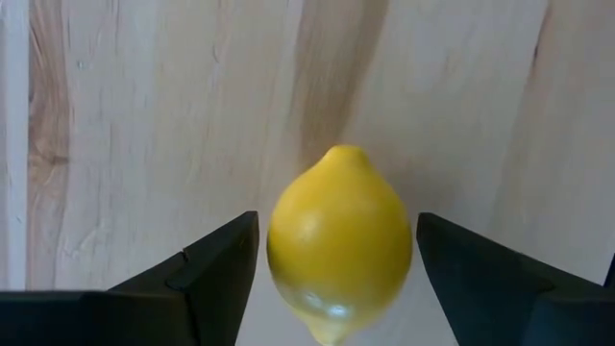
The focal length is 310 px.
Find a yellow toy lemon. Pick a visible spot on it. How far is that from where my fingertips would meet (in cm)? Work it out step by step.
Where the fingertips would meet: at (338, 230), depth ≈ 11.0 cm
Yellow toy lemon: at (340, 234), depth ≈ 7.9 cm
Ahead = object depth - fingertip depth = 7.9 - 11.0 = -3.1 cm
Right of the fingertips ≈ -0.2 cm
Down from the fingertips ≈ -0.4 cm
Total distance = sqrt(ahead^2 + right^2 + down^2) = sqrt((-3.1)^2 + (-0.2)^2 + (-0.4)^2) = 3.1 cm
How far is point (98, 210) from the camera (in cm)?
11.7
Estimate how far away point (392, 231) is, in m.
0.081
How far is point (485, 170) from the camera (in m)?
0.115
